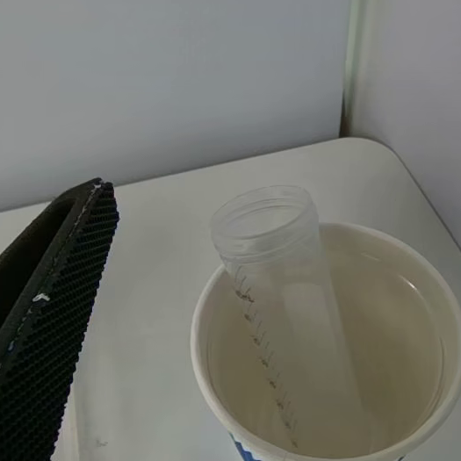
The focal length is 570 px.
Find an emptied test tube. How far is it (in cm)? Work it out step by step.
Location: (284, 303)
Edges: (250, 337), (339, 314)
Apparent size = √((339 - 250)² + (337 - 314)²) = 92 px
Real size ≈ 2.7 cm
Depth = focal length × real size / apparent size = 570 × 2.7 / 92 = 16.7 cm
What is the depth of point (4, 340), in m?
0.081
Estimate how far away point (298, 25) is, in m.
0.315
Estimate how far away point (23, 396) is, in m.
0.083
